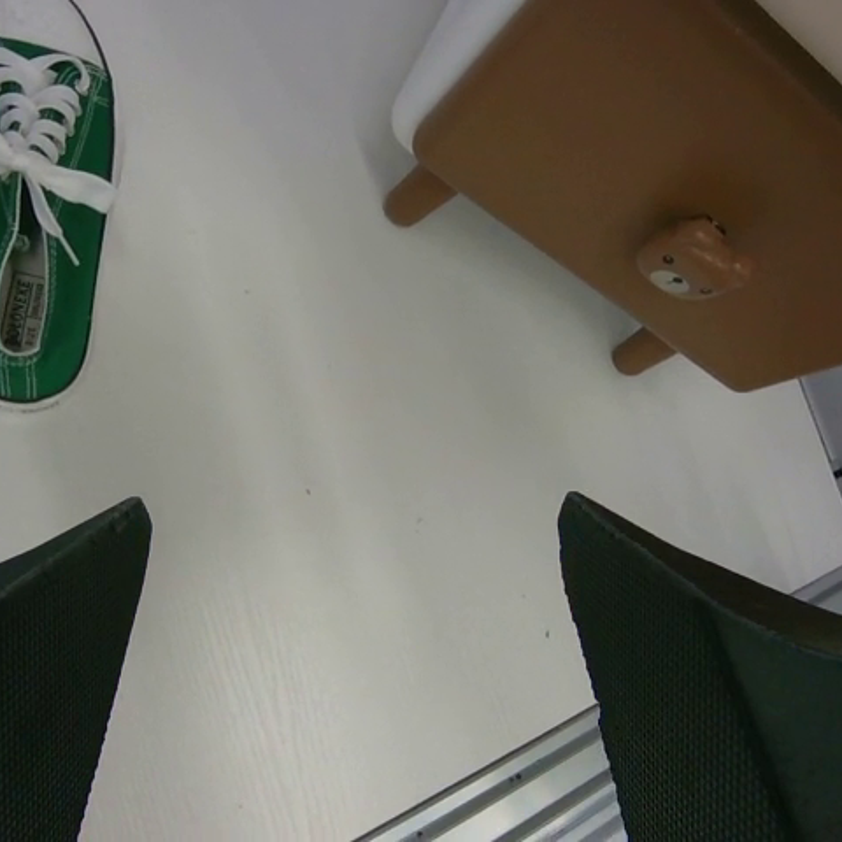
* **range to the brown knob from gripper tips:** 31 centimeters
